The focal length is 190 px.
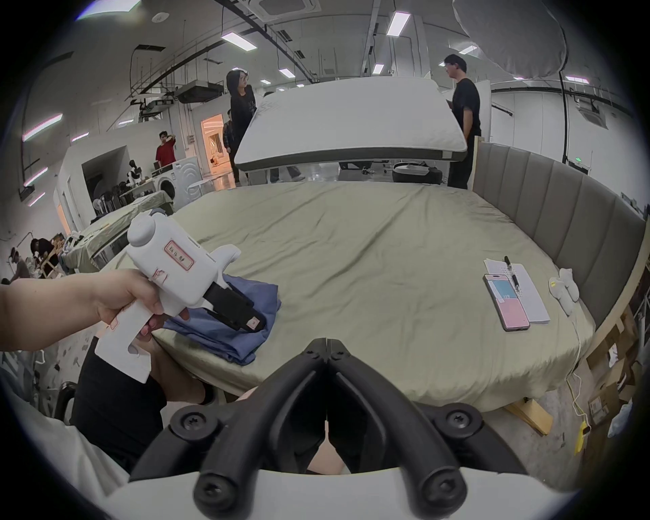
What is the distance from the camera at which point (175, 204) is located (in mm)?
2321

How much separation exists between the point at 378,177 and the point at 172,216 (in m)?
3.268

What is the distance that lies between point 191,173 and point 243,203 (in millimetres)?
2457

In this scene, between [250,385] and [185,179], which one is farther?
[185,179]

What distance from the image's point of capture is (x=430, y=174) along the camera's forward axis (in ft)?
7.284

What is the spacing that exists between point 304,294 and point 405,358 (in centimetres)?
22.1

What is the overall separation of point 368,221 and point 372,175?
322.4cm

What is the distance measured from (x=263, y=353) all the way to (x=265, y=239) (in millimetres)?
378

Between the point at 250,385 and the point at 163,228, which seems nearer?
the point at 163,228

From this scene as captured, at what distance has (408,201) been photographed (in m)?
0.794

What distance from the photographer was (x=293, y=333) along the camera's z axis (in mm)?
305

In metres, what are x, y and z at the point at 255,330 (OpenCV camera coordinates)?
(-0.111, 0.113, 0.282)

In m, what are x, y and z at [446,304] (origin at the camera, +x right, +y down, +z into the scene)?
(0.239, 0.088, 0.326)

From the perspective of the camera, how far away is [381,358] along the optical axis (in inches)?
10.15

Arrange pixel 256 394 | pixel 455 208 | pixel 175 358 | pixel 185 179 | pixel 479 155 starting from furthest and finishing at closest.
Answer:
pixel 185 179, pixel 479 155, pixel 455 208, pixel 175 358, pixel 256 394

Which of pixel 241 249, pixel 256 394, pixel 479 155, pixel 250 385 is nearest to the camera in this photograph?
pixel 256 394

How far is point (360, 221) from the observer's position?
2.078 feet

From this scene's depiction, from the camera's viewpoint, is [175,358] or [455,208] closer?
[175,358]

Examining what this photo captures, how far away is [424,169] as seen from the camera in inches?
88.89

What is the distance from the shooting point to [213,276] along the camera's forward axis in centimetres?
20.4

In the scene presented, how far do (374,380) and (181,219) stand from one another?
46.32 inches

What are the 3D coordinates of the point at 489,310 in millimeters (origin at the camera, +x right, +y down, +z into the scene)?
(338, 104, 294)

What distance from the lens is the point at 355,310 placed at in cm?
33.9
